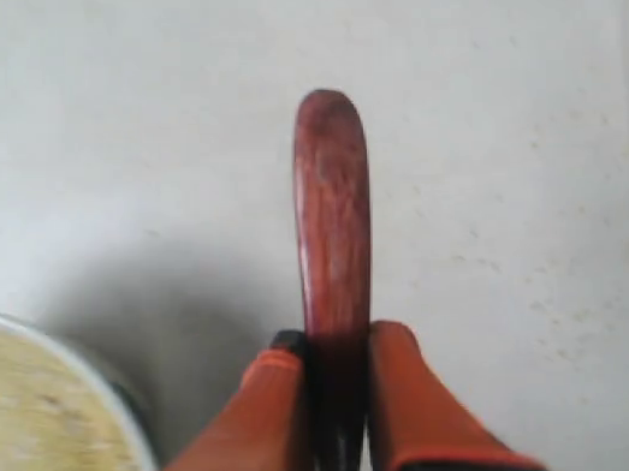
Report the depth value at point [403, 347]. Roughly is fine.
105 millimeters.
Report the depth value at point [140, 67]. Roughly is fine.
215 millimeters.
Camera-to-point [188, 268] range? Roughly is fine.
223 millimeters.
